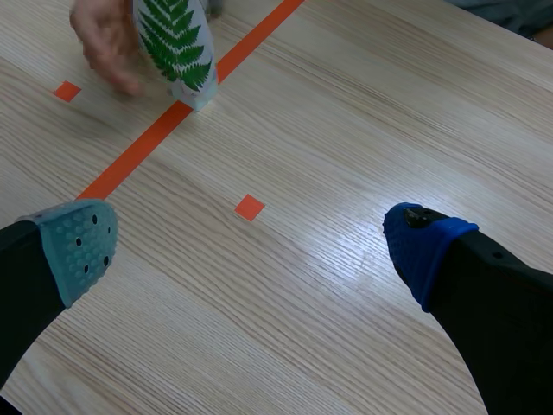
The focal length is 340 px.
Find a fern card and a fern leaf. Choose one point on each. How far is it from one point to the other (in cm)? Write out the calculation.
Fern card: at (171, 26), depth ≈ 25.8 cm
Fern leaf: at (194, 75), depth ≈ 29.8 cm
Offset in the image plane ≈ 2.4 cm
Depth offset = 29.8 − 25.8 = 4.0 cm
Total distance = √(offset in the image plane² + depth offset²) = √(2.4² + 4.0²) = 4.7 cm
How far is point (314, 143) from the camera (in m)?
0.333
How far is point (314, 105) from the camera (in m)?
0.352
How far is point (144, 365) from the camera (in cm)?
24.0
